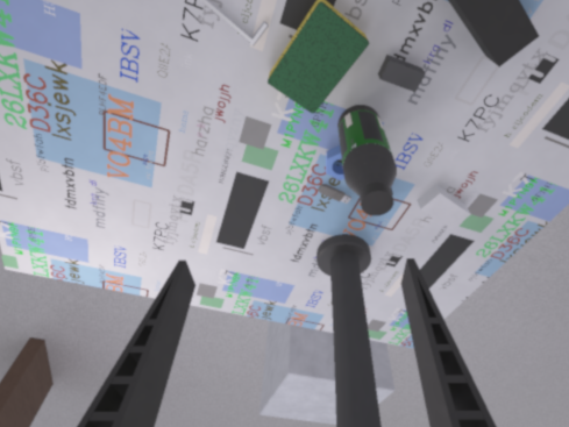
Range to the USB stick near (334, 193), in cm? ~49 cm
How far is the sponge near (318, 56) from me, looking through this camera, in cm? ~35 cm
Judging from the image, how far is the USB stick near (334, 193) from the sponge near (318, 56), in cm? ~20 cm
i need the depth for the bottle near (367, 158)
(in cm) ~33 cm
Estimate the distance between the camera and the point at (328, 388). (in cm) ~133 cm
